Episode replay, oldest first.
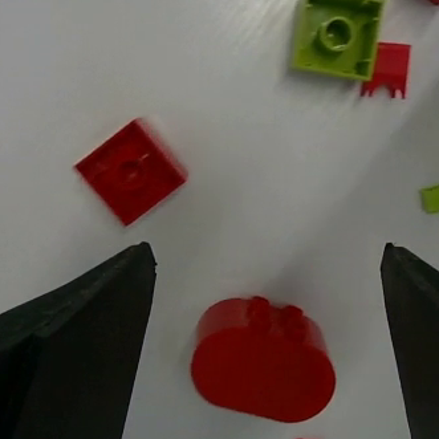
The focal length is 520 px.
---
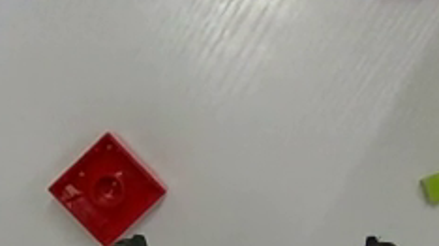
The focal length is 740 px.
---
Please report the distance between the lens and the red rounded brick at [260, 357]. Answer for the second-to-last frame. 21.8 centimetres.
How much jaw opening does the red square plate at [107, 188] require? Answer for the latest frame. 3.3 centimetres.
